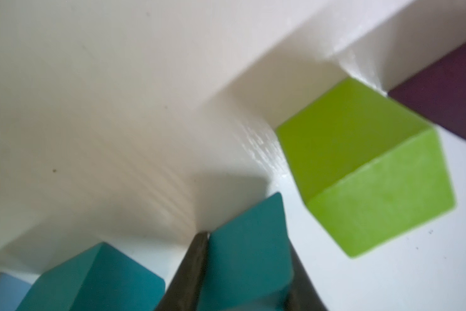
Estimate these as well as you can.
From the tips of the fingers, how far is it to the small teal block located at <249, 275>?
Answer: The gap is 30mm.
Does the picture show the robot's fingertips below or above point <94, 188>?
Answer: The robot's fingertips appear below point <94, 188> in the picture.
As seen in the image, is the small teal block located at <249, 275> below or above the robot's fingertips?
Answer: In the image, the small teal block located at <249, 275> is below the robot's fingertips.
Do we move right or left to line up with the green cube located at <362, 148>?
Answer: Right, as far as I can tell.
